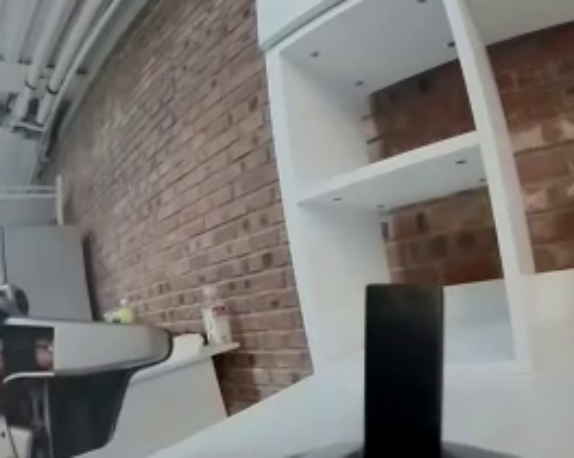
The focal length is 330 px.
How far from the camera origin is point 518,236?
0.957 ft

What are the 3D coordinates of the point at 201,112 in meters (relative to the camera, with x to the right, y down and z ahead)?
(-0.312, -0.412, 1.213)

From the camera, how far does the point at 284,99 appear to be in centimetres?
48.7

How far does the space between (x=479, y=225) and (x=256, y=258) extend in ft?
2.094

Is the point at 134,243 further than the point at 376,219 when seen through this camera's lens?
Yes

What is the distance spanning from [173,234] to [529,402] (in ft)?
4.326

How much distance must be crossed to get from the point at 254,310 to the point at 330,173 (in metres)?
0.607

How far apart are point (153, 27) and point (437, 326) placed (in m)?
1.981

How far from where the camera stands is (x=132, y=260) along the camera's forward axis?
1.657m

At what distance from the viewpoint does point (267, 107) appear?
971mm

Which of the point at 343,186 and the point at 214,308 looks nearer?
the point at 343,186

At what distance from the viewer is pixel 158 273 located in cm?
144.9

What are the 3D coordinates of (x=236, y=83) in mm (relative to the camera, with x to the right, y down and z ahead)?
(-175, -463, 1079)

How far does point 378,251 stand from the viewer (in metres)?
0.585

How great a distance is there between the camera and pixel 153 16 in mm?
1624

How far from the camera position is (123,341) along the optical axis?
0.205 metres

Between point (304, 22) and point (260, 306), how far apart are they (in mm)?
751

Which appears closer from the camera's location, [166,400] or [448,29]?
[448,29]

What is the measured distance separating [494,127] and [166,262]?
1.319 metres

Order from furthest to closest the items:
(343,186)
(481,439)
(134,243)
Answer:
(134,243) → (343,186) → (481,439)

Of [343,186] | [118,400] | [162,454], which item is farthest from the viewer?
[343,186]

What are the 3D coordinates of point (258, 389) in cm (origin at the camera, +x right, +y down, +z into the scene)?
(-11.3, 50.7, 101.6)

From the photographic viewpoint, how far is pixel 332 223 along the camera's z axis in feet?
1.651
